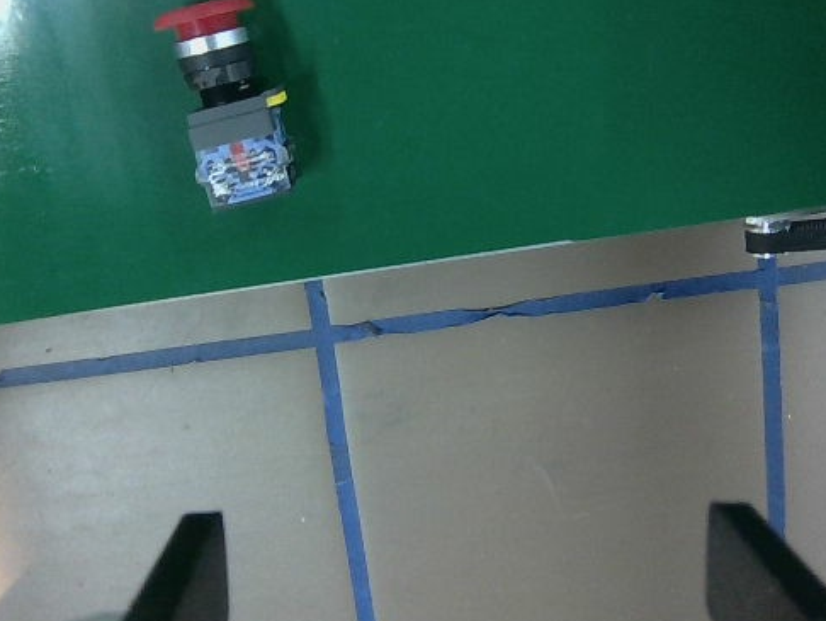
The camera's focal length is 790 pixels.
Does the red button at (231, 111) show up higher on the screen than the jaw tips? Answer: yes
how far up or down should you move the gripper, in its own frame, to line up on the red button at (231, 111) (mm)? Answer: up 90
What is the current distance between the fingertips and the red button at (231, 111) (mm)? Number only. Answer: 206
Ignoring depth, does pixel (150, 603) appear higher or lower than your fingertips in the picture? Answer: lower
